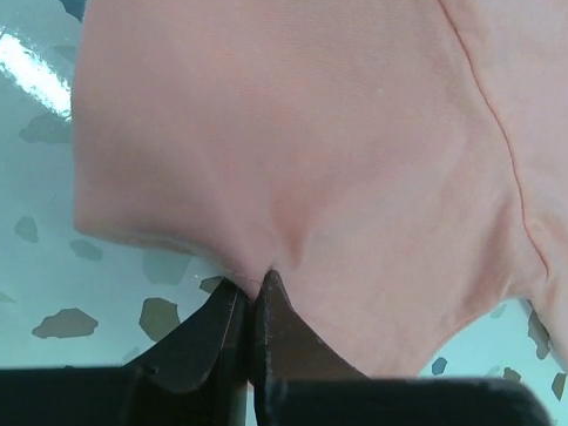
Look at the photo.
From the viewpoint of this photo, point [81, 284] is 0.163m away.
From the viewpoint of this photo, point [55, 181] is 0.149m away.
From the viewpoint of this photo, point [562, 107] is 0.177m away.
From the viewpoint of this photo, point [326, 21] is 0.149m away.
